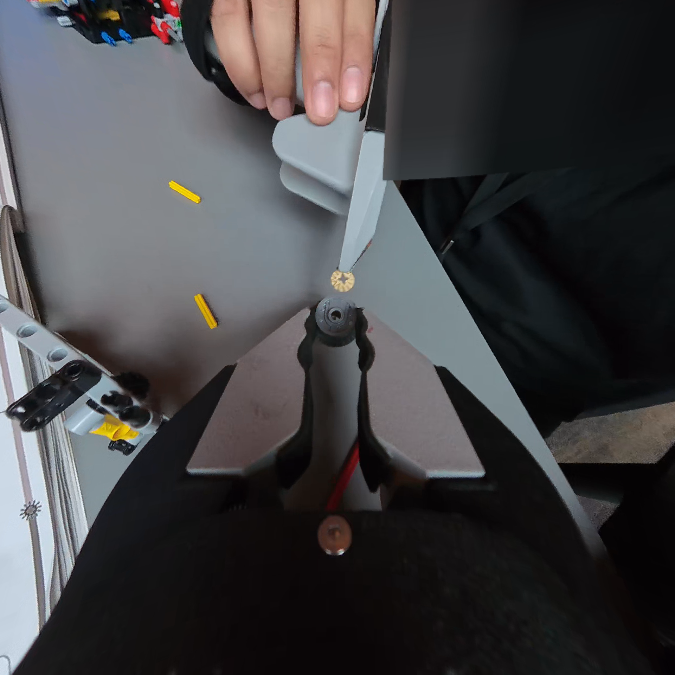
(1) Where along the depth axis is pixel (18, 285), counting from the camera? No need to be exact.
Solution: 0.14 m
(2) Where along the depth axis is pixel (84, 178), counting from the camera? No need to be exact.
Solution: 0.19 m
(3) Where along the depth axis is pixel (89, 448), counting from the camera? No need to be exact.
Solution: 0.13 m
